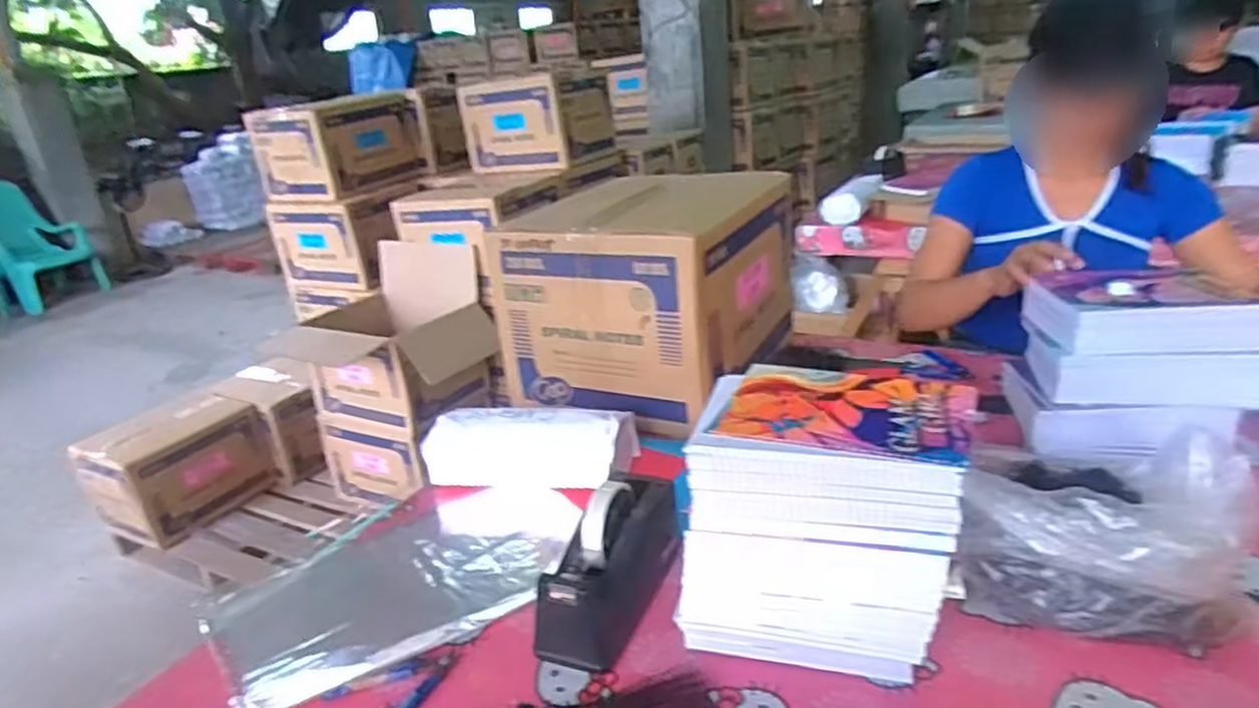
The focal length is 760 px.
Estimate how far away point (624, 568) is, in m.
0.698
